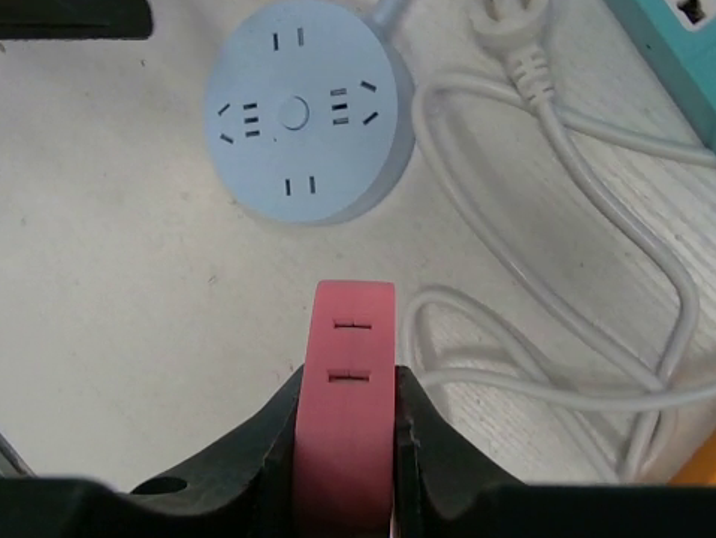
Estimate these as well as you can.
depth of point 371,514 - 3.7 in.
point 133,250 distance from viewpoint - 13.8 in.
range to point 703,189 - 9.5 in.
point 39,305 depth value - 15.0 in.
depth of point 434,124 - 11.1 in.
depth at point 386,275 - 11.6 in.
